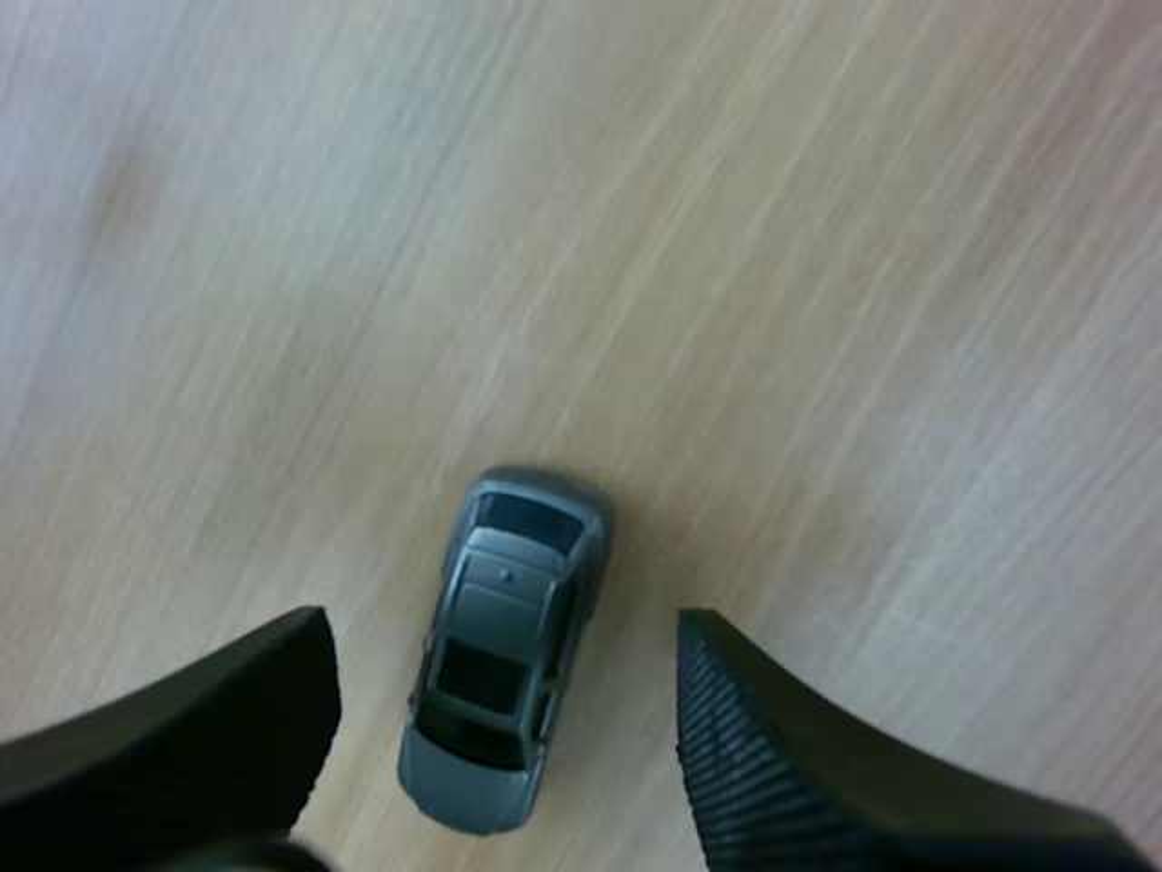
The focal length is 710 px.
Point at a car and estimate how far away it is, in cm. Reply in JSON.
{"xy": [527, 558], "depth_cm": 11.5}
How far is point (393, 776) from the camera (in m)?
0.145
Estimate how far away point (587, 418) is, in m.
0.126
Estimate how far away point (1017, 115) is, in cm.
10.7
